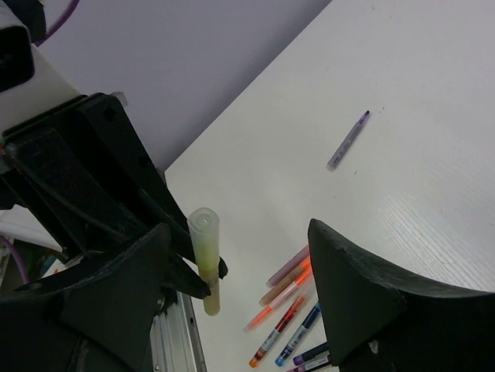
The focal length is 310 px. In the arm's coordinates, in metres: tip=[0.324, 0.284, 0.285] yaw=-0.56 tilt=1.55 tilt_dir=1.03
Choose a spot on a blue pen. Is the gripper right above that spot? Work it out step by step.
Blue pen: at (296, 339)
Spot straight below the gripper: (238, 227)
Error right in the picture ≈ -0.111 m (measured parallel to the ground, though from here the point appears right of the landing spot)
Error up in the picture ≈ 0.007 m (measured parallel to the ground, though from here the point appears below the landing spot)
Picture right, in the arm's axes = (cos(yaw), sin(yaw)) = (cos(-0.56), sin(-0.56)) = (0.847, -0.531)
Picture up, in the arm's axes = (-sin(yaw), cos(yaw)) = (0.531, 0.847)
Move = error right × picture right + error up × picture up = -0.111 × (0.847, -0.531) + 0.007 × (0.531, 0.847) = (-0.090, 0.065) m
Goal = tip + move = (0.324, 0.284) + (-0.090, 0.065) = (0.234, 0.349) m
Distance to move = √((-0.090)² + 0.065²) = 0.111 m
Lined up (within 0.02 m)? 0.111 ≥ 0.02, so no
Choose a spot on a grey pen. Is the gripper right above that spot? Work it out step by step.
Grey pen: at (343, 149)
Spot straight below the gripper: (238, 227)
Error right in the picture ≈ 0.005 m
Error up in the picture ≈ 0.241 m
Picture right, in the arm's axes = (cos(yaw), sin(yaw)) = (cos(-0.56), sin(-0.56)) = (0.847, -0.531)
Picture up, in the arm's axes = (-sin(yaw), cos(yaw)) = (0.531, 0.847)
Move = error right × picture right + error up × picture up = 0.005 × (0.847, -0.531) + 0.241 × (0.531, 0.847) = (0.132, 0.201) m
Goal = tip + move = (0.324, 0.284) + (0.132, 0.201) = (0.456, 0.485) m
Distance to move = √(0.132² + 0.201²) = 0.240 m
Lined up (within 0.02 m)? 0.240 ≥ 0.02, so no
